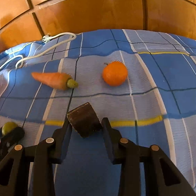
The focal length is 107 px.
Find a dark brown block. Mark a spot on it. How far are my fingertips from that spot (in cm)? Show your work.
Where the fingertips would meet: pixel (87, 121), depth ≈ 12.9 cm
Dark brown block: pixel (84, 119), depth ≈ 10.4 cm
Forward = object depth - fingertip depth = 10.4 - 12.9 = -2.5 cm
Right of the fingertips ≈ -0.3 cm
Down from the fingertips ≈ -0.9 cm
Straight-line distance = √(forward² + right² + down²) = √((-2.5)² + (-0.3)² + (-0.9)²) = 2.7 cm
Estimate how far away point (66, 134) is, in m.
0.090
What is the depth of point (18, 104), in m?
0.186
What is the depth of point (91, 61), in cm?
21.2
